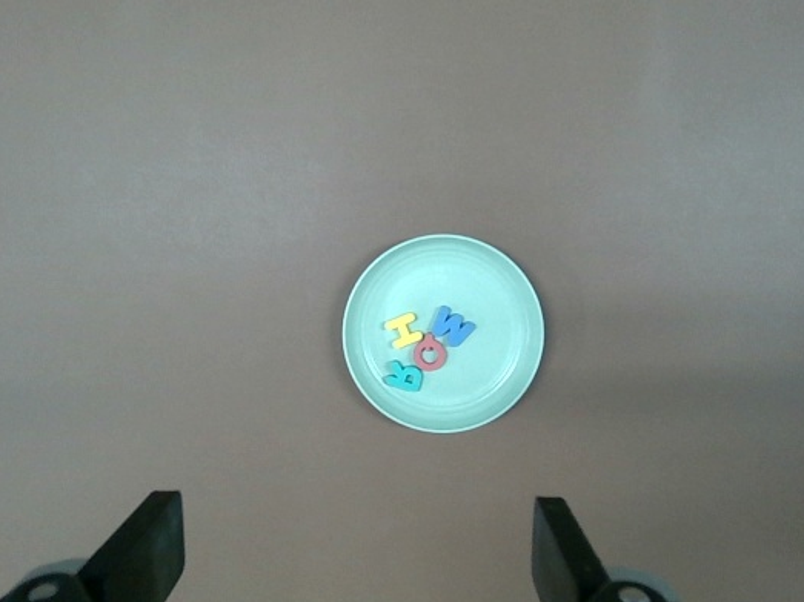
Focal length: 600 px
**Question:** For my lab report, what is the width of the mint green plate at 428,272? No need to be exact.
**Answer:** 20 cm.

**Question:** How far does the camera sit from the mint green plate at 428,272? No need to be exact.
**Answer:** 61 cm.

